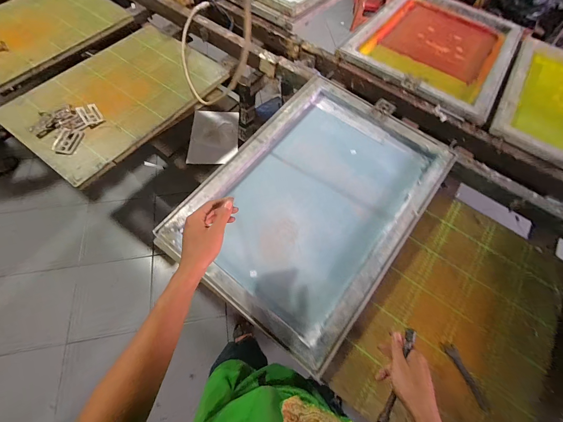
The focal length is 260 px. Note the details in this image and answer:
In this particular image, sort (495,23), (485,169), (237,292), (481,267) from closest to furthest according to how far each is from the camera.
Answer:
(237,292), (481,267), (485,169), (495,23)

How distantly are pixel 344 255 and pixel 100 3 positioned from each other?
1.435 meters

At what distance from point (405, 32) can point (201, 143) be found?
4.025 feet

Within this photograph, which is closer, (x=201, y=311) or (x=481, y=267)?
(x=481, y=267)

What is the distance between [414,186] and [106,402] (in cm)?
77.5

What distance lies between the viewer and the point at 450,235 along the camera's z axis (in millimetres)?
698

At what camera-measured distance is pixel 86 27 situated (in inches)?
40.86

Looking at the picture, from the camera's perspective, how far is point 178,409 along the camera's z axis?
131.2 cm

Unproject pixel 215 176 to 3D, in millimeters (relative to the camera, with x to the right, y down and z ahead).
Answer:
(-177, -92, 683)

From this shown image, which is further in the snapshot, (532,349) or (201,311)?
(201,311)

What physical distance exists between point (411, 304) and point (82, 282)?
6.203 ft

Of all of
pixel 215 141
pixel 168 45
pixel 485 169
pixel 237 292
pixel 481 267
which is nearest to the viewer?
pixel 237 292

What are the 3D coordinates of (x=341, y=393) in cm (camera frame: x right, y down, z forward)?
(12.4, 37.4, 52.8)

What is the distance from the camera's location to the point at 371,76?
2.957 feet

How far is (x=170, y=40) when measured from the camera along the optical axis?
3.185ft

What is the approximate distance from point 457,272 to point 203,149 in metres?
1.416

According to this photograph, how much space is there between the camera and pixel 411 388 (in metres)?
0.415

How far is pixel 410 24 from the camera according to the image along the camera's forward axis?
45.77 inches

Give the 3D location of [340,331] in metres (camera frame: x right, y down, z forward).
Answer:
(0.125, 0.256, 0.547)

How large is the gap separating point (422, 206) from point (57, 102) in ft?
3.701

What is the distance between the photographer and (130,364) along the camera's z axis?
1.131 ft

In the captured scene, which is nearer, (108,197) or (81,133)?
(81,133)

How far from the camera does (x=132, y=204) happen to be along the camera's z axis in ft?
5.220
